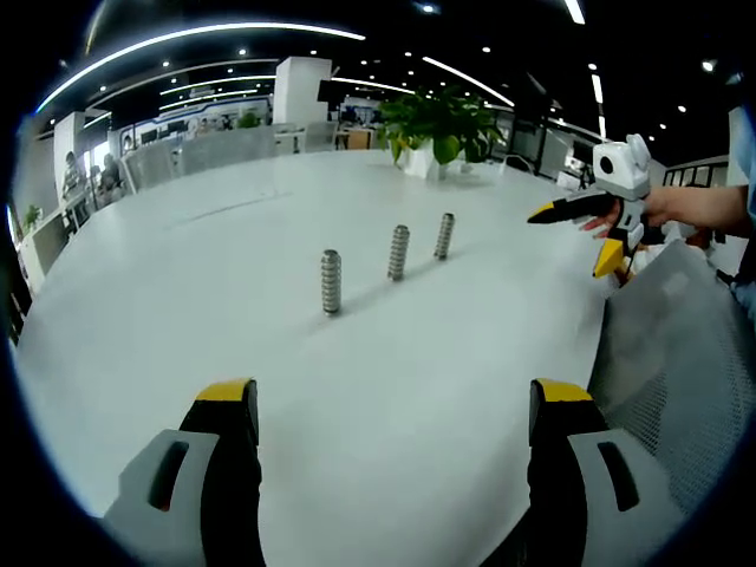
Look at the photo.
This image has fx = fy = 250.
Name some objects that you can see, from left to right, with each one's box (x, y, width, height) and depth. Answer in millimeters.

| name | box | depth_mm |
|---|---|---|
| green potted plant | [237, 111, 24, 18] | 2369 |
| metal spring | [321, 249, 20, 66] | 179 |
| green potted plant | [380, 87, 122, 91] | 584 |
| metal spring | [387, 224, 23, 57] | 230 |
| metal spring | [435, 213, 20, 47] | 280 |

